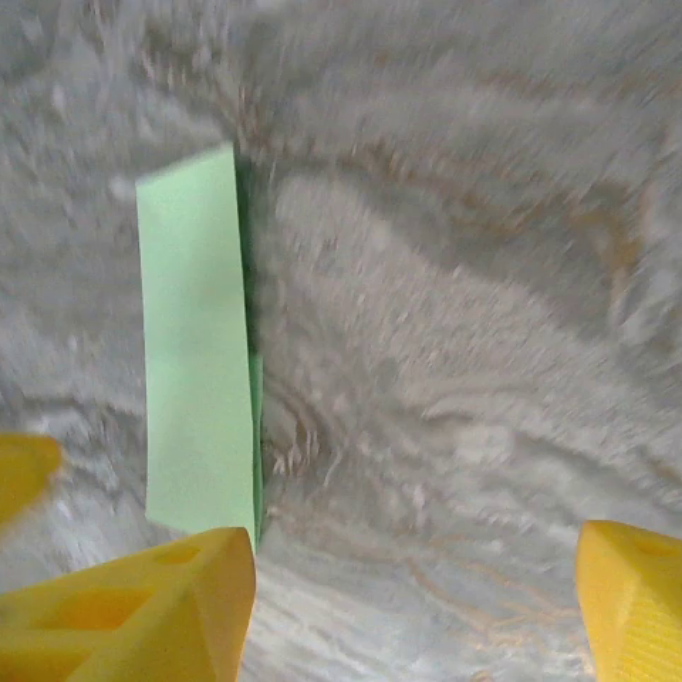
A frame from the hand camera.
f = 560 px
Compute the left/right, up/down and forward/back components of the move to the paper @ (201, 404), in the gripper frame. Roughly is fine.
0.11 m left; 0.09 m down; 0.19 m forward

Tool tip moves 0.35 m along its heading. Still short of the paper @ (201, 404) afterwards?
no

